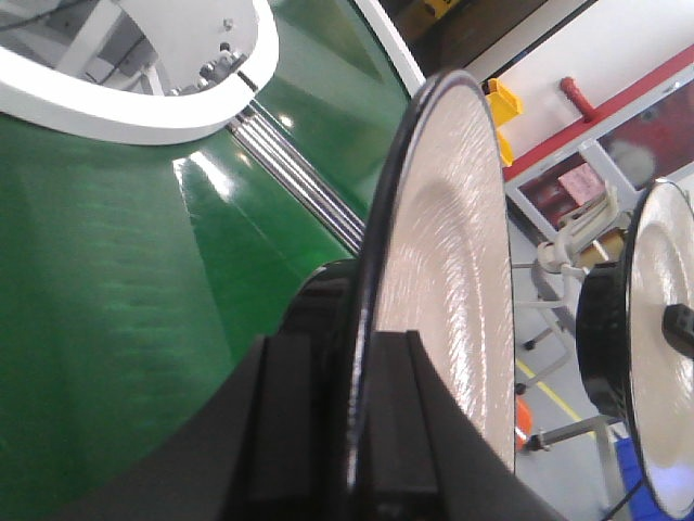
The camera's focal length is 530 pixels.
Depth-wise, the spot at pixel 398,437 or the spot at pixel 111,246: which comes first? the spot at pixel 398,437
Distance of the spot at pixel 159,460 from camera < 5 inches? yes
Range to the spot at pixel 149,372? A rough figure will do. 17 inches
Please compare the spot at pixel 214,174 and the spot at pixel 39,356 and say which is nearer to the camera. the spot at pixel 39,356
